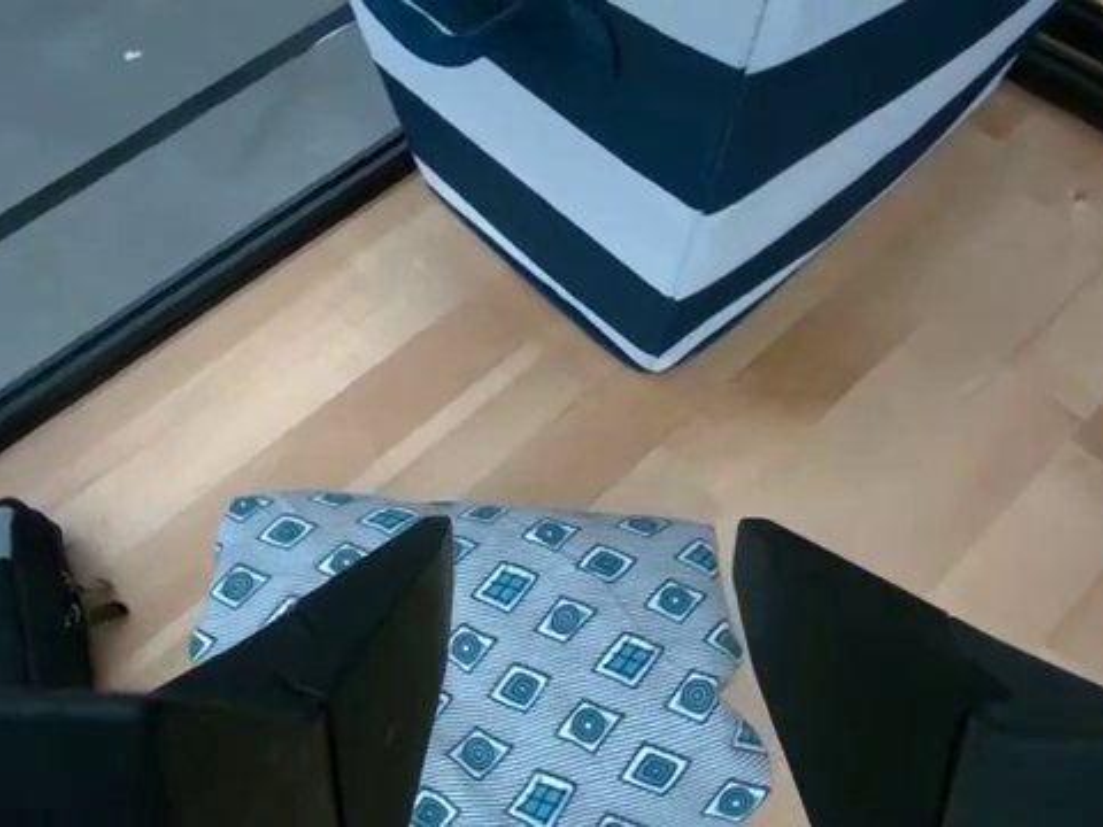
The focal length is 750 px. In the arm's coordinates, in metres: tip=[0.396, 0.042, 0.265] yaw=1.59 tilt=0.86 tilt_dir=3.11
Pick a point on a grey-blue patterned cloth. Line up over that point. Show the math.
Grey-blue patterned cloth: at (571, 676)
Where the gripper would land: (520, 726)
Error right in the image ≈ 0.018 m
Error up in the image ≈ 0.018 m
Image right, in the arm's axes = (cos(yaw), sin(yaw)) = (cos(1.59), sin(1.59)) = (-0.019, 1.000)
Image up, in the arm's axes = (-sin(yaw), cos(yaw)) = (-1.000, -0.019)
Move = error right · image right + error up · image up = 0.018 · (-0.019, 1.000) + 0.018 · (-1.000, -0.019) = (-0.018, 0.018) m
Goal = tip + move = (0.396, 0.042) + (-0.018, 0.018) = (0.378, 0.060) m
Length of the move = √((-0.018)² + 0.018²) = 0.025 m
Lined up before the move (within 0.02 m)? 0.025 ≥ 0.02, so no
